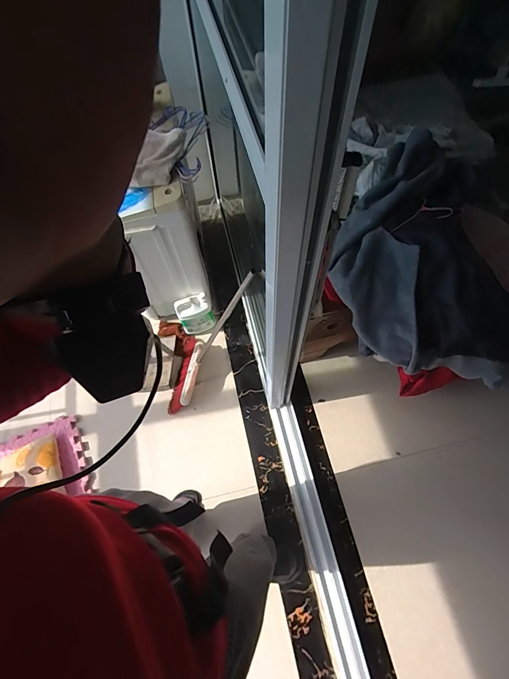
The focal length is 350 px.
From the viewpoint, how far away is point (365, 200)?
125.9cm

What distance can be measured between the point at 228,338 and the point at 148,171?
833mm

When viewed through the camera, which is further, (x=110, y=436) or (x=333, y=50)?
(x=110, y=436)

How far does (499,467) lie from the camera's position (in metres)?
1.413

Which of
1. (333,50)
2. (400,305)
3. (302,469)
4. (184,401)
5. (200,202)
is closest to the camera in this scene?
(333,50)

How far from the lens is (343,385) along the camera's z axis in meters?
1.554

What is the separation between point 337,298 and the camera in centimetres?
114.4

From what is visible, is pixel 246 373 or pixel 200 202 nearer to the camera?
pixel 246 373

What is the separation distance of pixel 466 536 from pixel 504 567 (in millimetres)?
175

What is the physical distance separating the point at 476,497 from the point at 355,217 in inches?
46.44

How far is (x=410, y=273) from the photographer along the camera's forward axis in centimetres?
104.8

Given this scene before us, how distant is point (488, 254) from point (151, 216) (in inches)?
41.83

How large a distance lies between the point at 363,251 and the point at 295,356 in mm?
408

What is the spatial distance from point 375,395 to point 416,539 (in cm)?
55.4

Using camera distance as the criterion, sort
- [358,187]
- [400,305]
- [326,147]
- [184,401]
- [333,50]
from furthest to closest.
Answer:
[184,401] → [358,187] → [400,305] → [326,147] → [333,50]

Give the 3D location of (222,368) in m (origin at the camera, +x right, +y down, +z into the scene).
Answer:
(-0.150, 0.135, 1.643)

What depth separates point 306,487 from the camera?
1365 millimetres

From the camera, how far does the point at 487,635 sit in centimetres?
120.7

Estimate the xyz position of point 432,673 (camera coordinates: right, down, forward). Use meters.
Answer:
(0.586, 1.100, 1.158)

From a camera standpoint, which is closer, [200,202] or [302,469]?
[302,469]

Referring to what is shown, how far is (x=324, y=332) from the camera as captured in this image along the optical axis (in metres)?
1.329

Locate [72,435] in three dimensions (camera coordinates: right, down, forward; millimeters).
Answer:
(-792, 420, 1536)

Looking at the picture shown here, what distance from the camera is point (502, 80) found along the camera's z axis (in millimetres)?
1766
